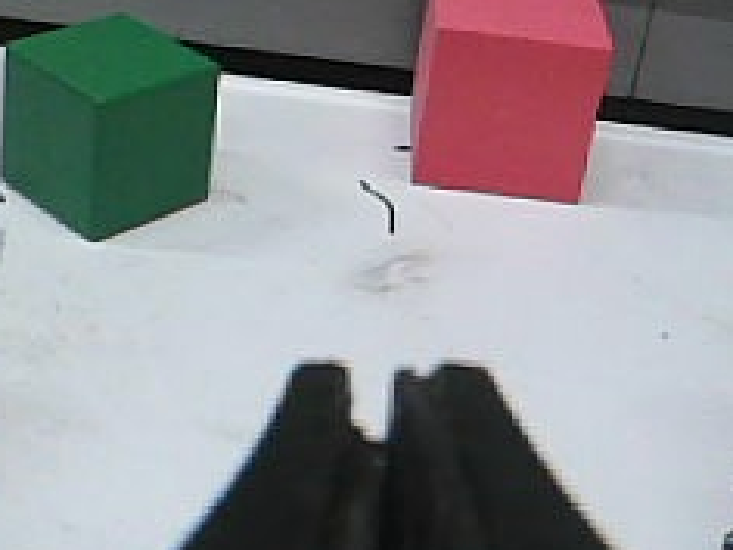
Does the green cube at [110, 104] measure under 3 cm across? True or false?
False
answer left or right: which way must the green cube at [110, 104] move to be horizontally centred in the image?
Right
